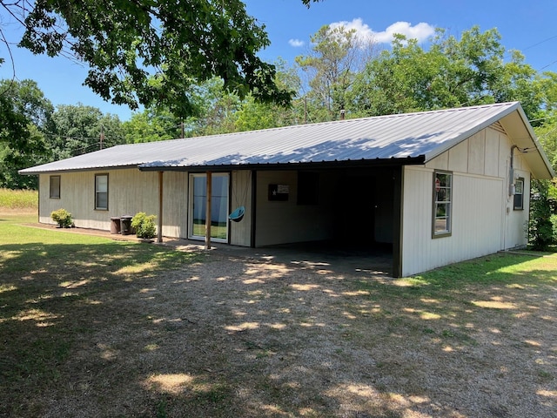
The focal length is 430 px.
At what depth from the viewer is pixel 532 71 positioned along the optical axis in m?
26.5

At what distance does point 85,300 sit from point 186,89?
460cm

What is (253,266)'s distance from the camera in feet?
27.8

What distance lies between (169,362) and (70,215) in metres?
14.6

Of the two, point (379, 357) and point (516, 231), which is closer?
point (379, 357)

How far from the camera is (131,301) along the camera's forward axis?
560 centimetres

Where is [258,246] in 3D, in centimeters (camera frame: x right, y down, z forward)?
(-53, 97, 1120)

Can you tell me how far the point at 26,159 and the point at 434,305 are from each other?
816cm

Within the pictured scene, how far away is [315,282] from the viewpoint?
704cm

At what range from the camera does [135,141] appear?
37.5m

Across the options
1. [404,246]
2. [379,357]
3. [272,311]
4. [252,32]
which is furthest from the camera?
[404,246]

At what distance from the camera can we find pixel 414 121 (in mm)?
10375

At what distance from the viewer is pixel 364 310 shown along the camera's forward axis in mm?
5414

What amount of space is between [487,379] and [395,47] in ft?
96.8

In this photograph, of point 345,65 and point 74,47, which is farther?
point 345,65

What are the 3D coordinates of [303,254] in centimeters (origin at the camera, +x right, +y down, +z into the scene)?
(59, 109, 1021)

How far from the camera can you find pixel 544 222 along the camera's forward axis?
40.4 ft

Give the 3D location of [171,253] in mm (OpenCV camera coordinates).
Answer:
(-2445, 1020, 9750)

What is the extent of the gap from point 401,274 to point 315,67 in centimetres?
2809

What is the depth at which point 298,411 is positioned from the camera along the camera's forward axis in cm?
290

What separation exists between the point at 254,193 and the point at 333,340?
7.05m

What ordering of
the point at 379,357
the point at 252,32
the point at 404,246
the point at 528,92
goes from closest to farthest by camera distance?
the point at 379,357, the point at 252,32, the point at 404,246, the point at 528,92
